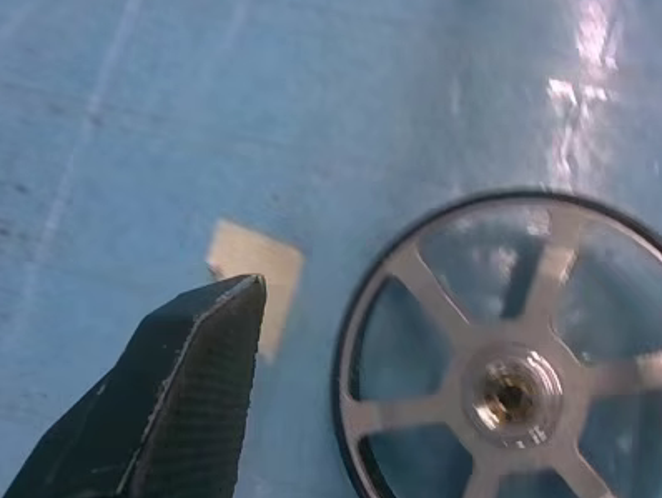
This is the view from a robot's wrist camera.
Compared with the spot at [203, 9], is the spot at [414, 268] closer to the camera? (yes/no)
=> Yes
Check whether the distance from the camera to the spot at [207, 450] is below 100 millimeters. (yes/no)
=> Yes
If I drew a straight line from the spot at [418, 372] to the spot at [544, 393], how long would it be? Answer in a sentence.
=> I'd say 31 millimeters.
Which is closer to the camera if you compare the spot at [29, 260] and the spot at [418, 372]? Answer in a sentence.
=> That would be the spot at [418, 372].
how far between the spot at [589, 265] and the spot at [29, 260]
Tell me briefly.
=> approx 151 millimeters
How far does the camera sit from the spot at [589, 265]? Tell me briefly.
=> Close to 157 millimeters.
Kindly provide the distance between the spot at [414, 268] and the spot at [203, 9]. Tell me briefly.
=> 100 millimeters or so.
